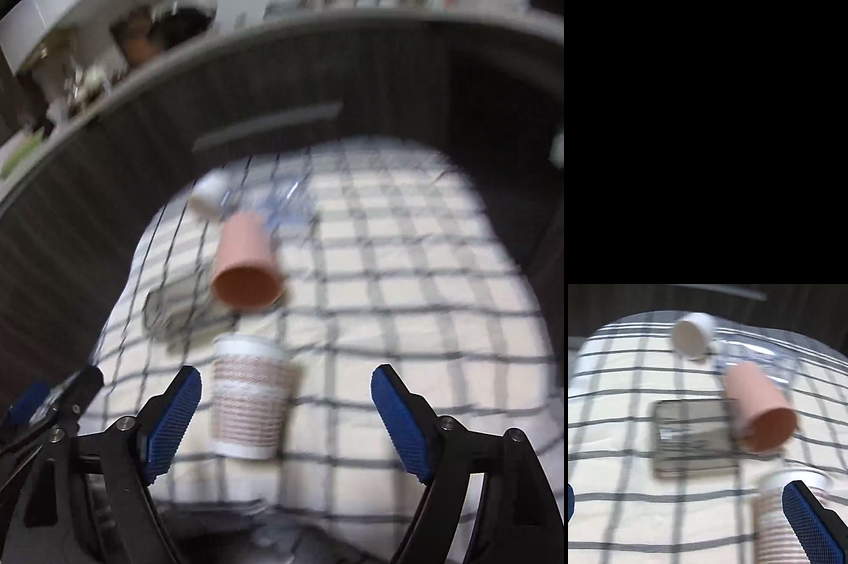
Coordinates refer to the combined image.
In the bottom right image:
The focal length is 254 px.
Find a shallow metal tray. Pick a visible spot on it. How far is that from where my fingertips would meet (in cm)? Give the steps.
Where the fingertips would meet: pixel (678, 475), depth: about 13.1 cm
Shallow metal tray: pixel (691, 436), depth: about 29.2 cm
Forward = object depth - fingertip depth = 29.2 - 13.1 = 16.1 cm
Right of the fingertips: about 1.6 cm
Down from the fingertips: about -0.4 cm
Total distance = sqrt(forward^2 + right^2 + down^2) = sqrt(16.1^2 + 1.6^2 + (-0.4)^2) = 16.2 cm
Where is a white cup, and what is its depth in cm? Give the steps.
Pixel: (691, 335)
Edge pixels: (692, 312), (694, 360)
Size in the image = sqrt((694 - 692)^2 + (360 - 312)^2) = 48 px
Real size: about 7.9 cm
Depth = focal length * real size / size in the image = 254 * 7.9 / 48 = 41.8 cm
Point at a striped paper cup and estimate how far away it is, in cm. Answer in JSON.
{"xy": [780, 539], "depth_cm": 18.1}
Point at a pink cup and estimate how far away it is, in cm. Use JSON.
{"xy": [760, 407], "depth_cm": 25.0}
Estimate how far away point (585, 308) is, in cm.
106.4
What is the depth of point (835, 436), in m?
0.322
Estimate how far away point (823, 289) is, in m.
0.838
